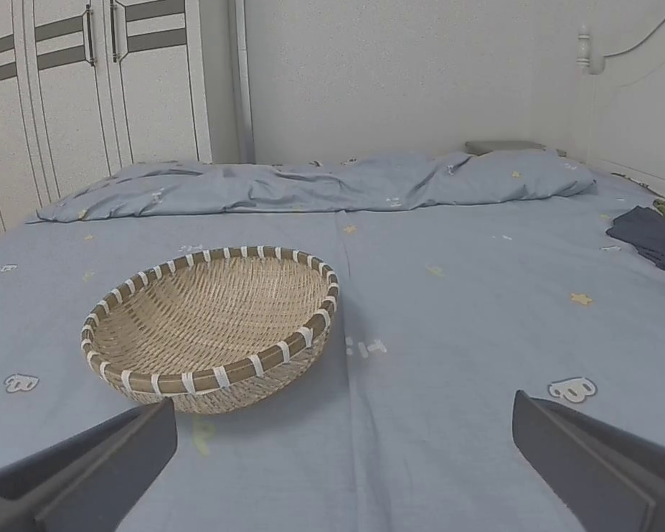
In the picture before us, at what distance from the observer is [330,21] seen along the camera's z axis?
1586mm

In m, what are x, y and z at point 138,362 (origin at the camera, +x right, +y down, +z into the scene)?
(-0.218, 0.113, 0.392)

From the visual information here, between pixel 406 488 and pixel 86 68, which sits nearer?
pixel 406 488

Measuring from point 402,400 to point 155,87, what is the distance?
140.0 centimetres

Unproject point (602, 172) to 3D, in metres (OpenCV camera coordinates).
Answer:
(0.996, -0.320, 1.144)

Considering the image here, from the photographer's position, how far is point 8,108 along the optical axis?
1203 mm

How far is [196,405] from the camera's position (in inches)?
11.35

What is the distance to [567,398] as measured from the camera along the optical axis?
12.93 inches

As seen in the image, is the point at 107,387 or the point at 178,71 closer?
the point at 107,387

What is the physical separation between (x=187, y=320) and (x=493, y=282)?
44.5 centimetres

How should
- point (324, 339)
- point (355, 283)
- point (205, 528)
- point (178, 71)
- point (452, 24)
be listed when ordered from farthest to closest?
1. point (452, 24)
2. point (178, 71)
3. point (355, 283)
4. point (324, 339)
5. point (205, 528)

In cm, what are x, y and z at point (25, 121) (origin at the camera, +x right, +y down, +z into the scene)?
(-131.8, -57.0, 123.8)

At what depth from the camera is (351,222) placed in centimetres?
80.5

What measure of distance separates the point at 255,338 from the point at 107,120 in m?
1.315

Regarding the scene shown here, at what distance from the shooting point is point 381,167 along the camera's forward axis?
1.033 m

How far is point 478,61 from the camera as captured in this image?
1.685m

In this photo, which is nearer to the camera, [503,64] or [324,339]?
[324,339]

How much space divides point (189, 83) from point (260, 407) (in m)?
1.290

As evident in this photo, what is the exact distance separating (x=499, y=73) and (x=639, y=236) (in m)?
1.477

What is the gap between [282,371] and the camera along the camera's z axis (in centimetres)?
31.7

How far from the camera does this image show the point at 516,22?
159.1 cm

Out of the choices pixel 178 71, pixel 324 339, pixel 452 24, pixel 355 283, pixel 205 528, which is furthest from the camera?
pixel 452 24

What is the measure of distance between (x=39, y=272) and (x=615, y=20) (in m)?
1.902
